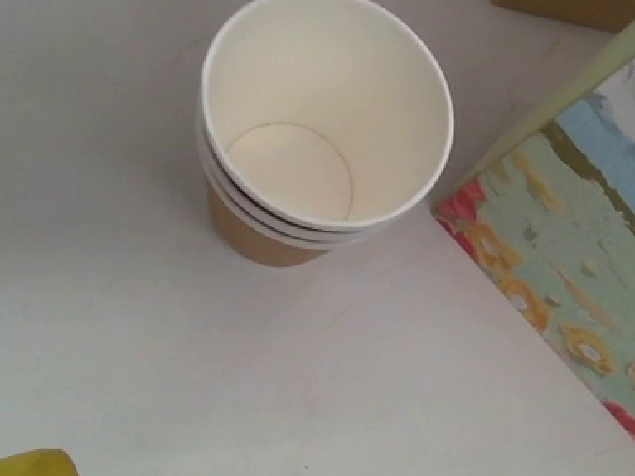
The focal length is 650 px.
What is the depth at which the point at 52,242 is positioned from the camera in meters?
0.303

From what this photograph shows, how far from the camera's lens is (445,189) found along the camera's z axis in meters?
0.357

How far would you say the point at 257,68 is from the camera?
25.8 centimetres

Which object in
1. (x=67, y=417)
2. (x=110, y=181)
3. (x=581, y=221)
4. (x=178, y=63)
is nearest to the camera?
(x=581, y=221)

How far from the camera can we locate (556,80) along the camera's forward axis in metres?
0.397

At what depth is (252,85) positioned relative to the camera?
269 millimetres

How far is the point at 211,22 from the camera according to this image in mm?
350

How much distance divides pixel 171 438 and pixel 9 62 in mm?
189

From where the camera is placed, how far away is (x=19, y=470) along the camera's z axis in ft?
0.290

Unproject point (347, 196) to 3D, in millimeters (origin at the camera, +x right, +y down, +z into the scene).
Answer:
(15, -19, 306)

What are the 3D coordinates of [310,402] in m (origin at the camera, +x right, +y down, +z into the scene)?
(-0.002, 0.077, 0.310)

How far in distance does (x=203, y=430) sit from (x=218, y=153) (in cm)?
14.4

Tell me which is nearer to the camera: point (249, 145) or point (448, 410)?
point (249, 145)

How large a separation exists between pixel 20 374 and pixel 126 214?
0.081 metres

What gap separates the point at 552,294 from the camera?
301 millimetres

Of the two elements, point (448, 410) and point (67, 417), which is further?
point (448, 410)

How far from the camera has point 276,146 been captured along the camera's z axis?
0.999ft

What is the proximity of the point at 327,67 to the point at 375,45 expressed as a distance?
0.028m

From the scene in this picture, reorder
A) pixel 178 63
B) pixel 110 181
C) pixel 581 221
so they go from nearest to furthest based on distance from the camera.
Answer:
pixel 581 221 → pixel 110 181 → pixel 178 63

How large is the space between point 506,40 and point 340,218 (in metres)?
0.182

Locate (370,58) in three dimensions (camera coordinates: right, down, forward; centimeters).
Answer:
(2.1, -7.0, 25.4)

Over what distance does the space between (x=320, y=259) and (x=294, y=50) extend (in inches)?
4.38

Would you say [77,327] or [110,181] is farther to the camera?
[110,181]
